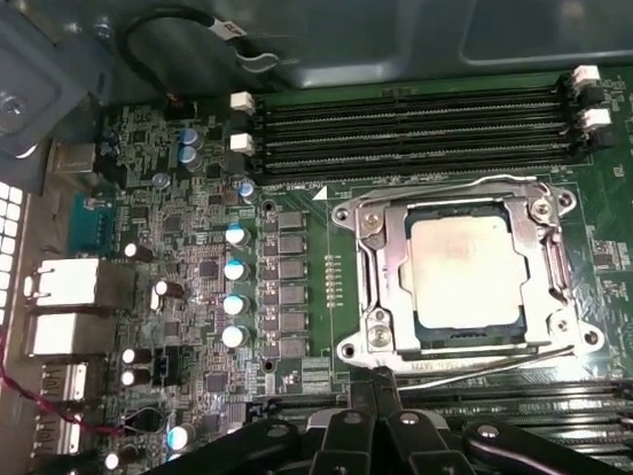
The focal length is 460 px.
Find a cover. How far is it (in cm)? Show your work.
Position in the image: (374, 274)
Opposite edges: (450, 186), (472, 367)
Span in pixels = sqrt((472 - 450)^2 + (367 - 186)^2) = 182 px
True span ≈ 7.3 cm
Depth = focal length * true span / span in pixels = 460 * 7.3 / 182 = 18.5 cm
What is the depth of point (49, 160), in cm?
18.0
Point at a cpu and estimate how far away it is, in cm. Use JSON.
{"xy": [462, 271], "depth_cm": 17.7}
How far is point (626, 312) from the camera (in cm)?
17.6
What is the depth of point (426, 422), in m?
0.111
